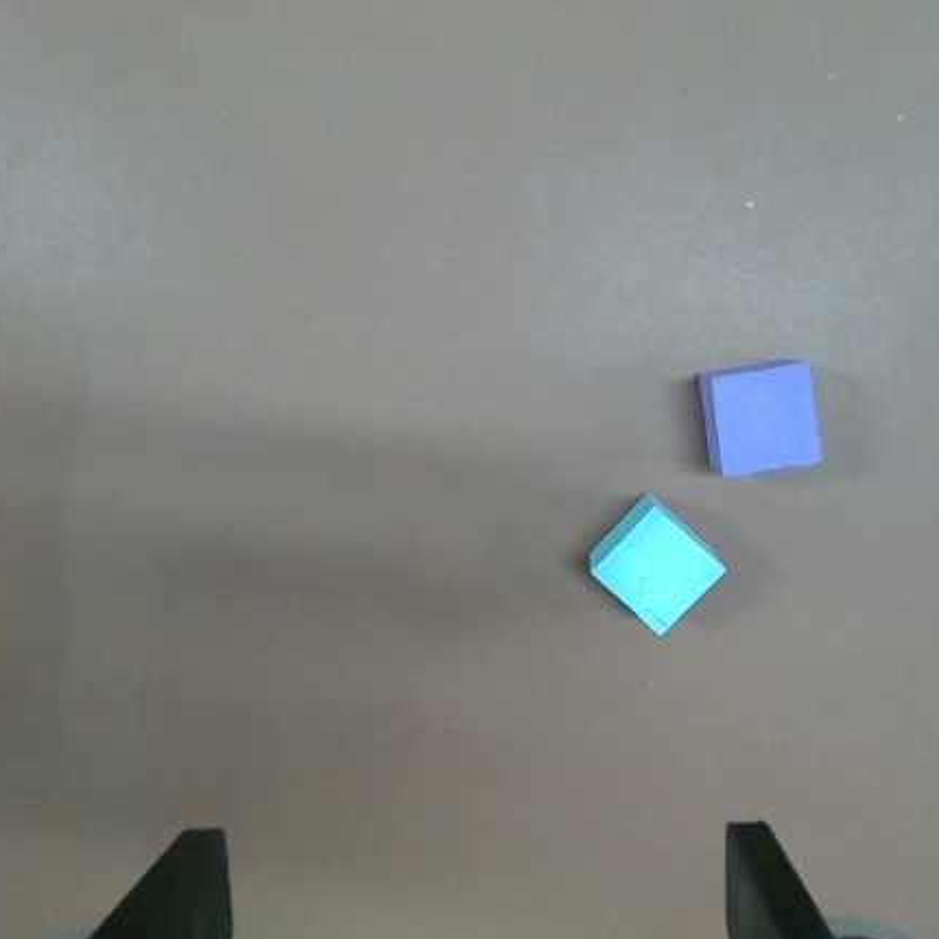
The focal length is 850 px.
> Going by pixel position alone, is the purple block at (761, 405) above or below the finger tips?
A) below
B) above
B)
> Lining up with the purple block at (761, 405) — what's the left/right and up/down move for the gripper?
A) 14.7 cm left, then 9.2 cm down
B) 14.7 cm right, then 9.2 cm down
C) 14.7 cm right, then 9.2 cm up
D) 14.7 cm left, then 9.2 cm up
C)
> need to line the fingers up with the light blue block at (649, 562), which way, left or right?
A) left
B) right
B)
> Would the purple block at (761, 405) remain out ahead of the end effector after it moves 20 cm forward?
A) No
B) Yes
B)
